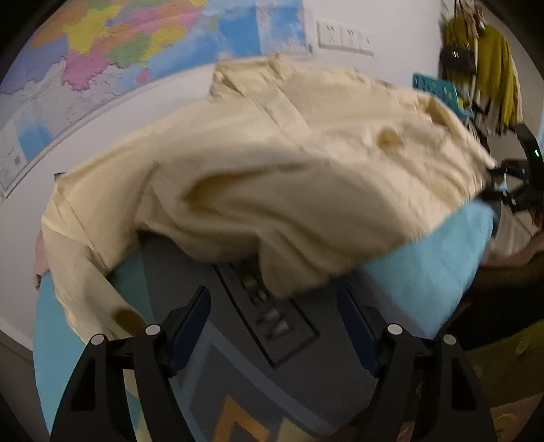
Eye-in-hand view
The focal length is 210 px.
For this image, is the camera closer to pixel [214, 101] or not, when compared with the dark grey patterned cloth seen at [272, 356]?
no
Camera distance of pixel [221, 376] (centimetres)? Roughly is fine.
~15 centimetres
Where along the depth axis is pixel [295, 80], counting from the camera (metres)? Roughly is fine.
~0.35 metres
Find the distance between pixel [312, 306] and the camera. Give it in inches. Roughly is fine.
~7 inches
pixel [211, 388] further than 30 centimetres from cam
no
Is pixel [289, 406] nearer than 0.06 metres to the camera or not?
no
